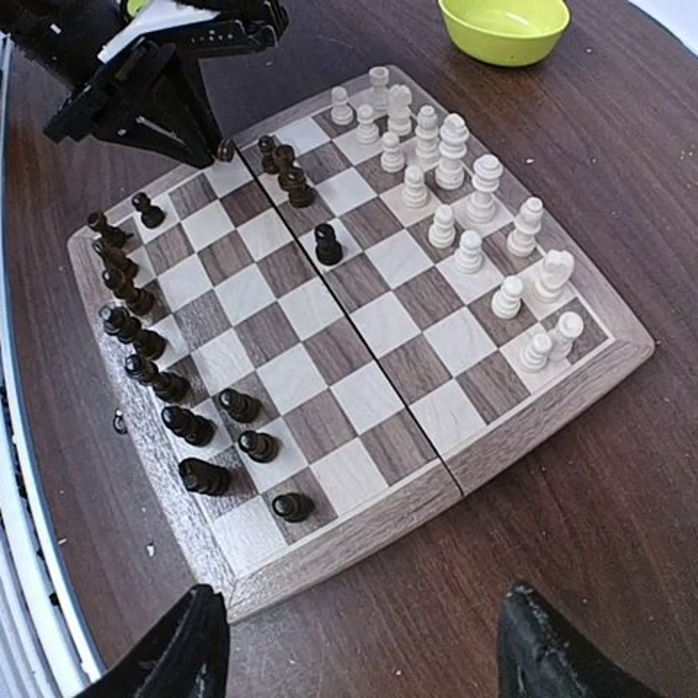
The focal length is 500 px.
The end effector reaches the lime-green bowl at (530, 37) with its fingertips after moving 5.3 inches right, 7.1 inches up and 12.7 inches forward.
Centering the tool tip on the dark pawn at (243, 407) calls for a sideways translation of 2.3 inches left.
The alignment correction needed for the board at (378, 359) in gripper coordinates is 0.5 inches right and 1.0 inches down.
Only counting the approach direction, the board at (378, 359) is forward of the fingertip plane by 6.9 inches.
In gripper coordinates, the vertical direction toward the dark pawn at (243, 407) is down.
